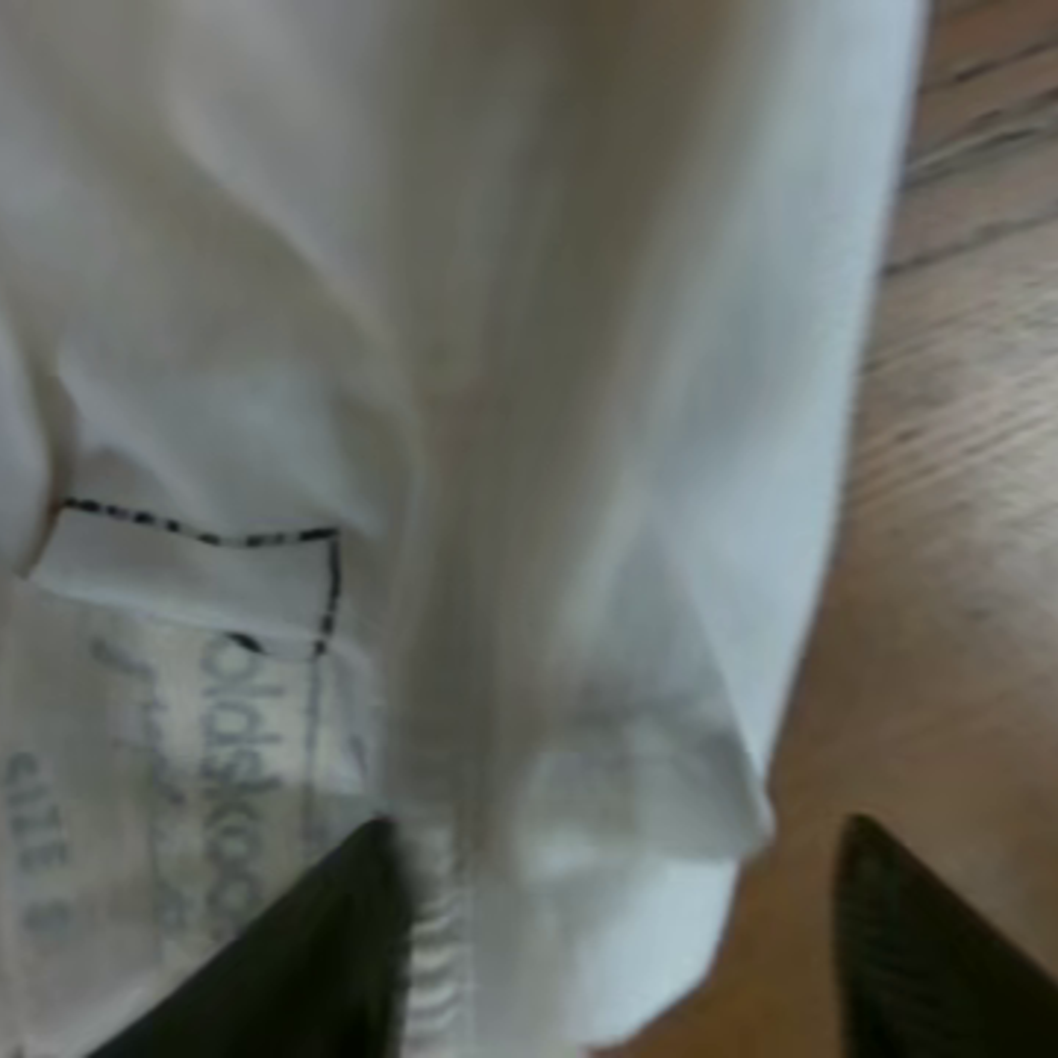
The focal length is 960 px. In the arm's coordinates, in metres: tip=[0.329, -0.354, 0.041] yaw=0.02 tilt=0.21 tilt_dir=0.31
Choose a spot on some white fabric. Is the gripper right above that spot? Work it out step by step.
White fabric: at (292, 321)
Where the gripper would land: (576, 719)
Offset right in the image: about -0.029 m
Offset up in the image: about 0.048 m
Image right, in the arm's axes = (cos(yaw), sin(yaw)) = (cos(0.02), sin(0.02)) = (1.000, 0.020)
Image up, in the arm's axes = (-sin(yaw), cos(yaw)) = (-0.020, 1.000)
Move = offset right * image right + offset up * image up = -0.029 * (1.000, 0.020) + 0.048 * (-0.020, 1.000) = (-0.030, 0.047) m
Goal = tip + move = (0.329, -0.354) + (-0.030, 0.047) = (0.299, -0.307) m
Length of the move = sqrt((-0.030)^2 + 0.047^2) = 0.056 m
Lined up (within 0.02 m)? 0.056 >= 0.02, so no
